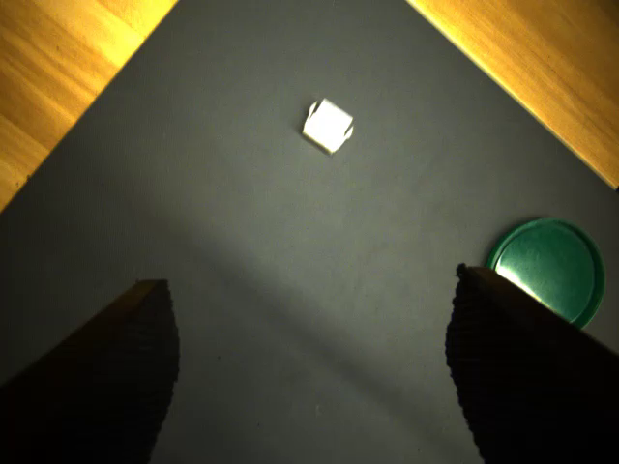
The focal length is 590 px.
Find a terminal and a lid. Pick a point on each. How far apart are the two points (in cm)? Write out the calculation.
Terminal: pixel (328, 125), depth ~ 30.4 cm
Lid: pixel (548, 271), depth ~ 33.9 cm
Gap across the image ~ 14.9 cm
Depth gap = 33.9 - 30.4 = 3.5 cm
Straight-line distance = sqrt(gap across the image**2 + depth gap**2) = sqrt(14.9**2 + 3.5**2) = 15.3 cm
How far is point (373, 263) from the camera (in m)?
0.323
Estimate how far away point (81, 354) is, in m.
0.088
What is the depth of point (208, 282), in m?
0.308
